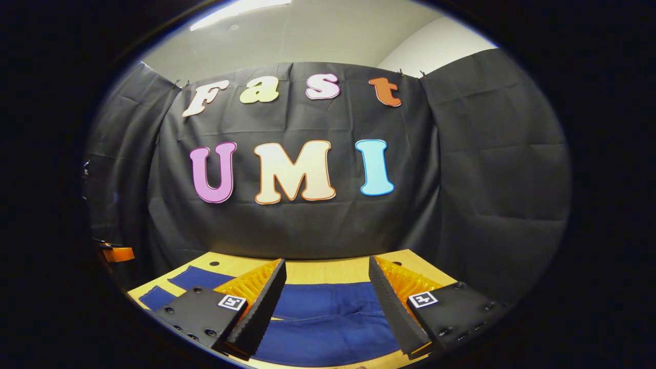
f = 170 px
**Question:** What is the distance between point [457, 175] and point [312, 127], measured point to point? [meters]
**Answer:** 0.912 meters

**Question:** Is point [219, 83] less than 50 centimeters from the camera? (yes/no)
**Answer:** No

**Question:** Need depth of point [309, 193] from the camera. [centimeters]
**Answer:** 72.3 centimeters

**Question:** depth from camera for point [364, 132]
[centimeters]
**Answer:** 81.4 centimeters

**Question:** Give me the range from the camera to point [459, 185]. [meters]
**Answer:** 0.779 meters

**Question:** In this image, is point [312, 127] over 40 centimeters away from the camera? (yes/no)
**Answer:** Yes

